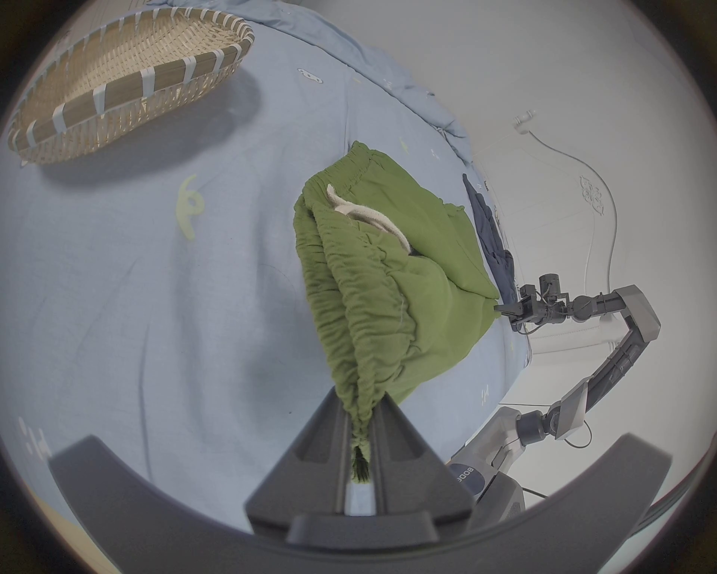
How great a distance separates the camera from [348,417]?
2.65 inches

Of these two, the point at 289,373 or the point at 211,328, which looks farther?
the point at 289,373

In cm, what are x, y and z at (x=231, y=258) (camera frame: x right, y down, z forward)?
(-8.9, -1.9, 11.9)

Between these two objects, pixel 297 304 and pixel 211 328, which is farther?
pixel 297 304

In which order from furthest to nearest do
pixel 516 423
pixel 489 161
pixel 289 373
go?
pixel 489 161
pixel 516 423
pixel 289 373

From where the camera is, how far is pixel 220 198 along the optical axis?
12.0cm

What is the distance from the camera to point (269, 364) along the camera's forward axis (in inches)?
4.66

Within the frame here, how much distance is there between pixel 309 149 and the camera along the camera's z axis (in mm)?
187

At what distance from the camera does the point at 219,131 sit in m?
0.12

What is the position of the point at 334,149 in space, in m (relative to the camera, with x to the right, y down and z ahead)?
(-0.032, -0.173, 0.212)

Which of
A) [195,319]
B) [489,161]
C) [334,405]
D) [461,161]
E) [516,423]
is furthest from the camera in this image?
[489,161]

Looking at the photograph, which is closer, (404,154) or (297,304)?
(297,304)

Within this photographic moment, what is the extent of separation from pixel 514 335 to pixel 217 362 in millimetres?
814

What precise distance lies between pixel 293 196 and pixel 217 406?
174 mm

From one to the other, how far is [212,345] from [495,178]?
1431mm

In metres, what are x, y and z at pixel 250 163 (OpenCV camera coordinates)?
(-0.097, -0.110, 0.140)

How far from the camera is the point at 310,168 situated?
0.593 feet

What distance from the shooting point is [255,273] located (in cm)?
12.8

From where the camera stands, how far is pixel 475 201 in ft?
2.00

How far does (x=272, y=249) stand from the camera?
14.0cm

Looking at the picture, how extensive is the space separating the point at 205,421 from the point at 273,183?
18.8cm

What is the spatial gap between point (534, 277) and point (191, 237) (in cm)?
116.8

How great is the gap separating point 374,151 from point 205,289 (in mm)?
249
